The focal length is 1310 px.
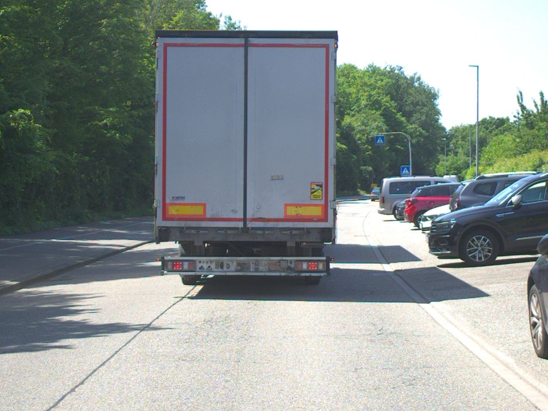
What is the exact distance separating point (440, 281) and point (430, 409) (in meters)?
12.7

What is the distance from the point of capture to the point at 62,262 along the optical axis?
27.2m

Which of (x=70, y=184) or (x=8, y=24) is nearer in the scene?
(x=8, y=24)

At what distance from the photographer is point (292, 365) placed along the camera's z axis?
11.4m

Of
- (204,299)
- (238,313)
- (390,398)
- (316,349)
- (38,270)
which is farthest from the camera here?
(38,270)

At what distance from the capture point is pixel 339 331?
14.1 metres

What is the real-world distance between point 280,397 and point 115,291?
1125cm

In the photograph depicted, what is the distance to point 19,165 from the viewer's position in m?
38.8

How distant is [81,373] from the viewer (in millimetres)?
10955

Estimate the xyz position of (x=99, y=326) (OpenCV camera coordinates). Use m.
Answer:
(-1.98, 1.37, 14.90)

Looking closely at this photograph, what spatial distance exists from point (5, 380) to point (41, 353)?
186 centimetres

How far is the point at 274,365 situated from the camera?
37.5 feet

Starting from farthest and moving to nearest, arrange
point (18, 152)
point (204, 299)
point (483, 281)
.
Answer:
point (18, 152)
point (483, 281)
point (204, 299)

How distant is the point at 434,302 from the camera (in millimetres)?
18182

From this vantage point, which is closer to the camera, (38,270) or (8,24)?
(38,270)

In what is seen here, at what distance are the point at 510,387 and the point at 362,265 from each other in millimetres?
16214

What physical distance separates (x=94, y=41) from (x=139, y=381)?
4032cm

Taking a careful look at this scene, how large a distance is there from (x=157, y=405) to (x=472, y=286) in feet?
37.9

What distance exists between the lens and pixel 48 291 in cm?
2137

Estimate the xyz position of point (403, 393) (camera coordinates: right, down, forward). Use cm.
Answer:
(96, 139, 972)

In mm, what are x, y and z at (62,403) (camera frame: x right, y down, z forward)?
(-1526, 1420, 9492)

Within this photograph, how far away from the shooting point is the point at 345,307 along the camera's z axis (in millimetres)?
17130

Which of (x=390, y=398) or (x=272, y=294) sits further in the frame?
(x=272, y=294)
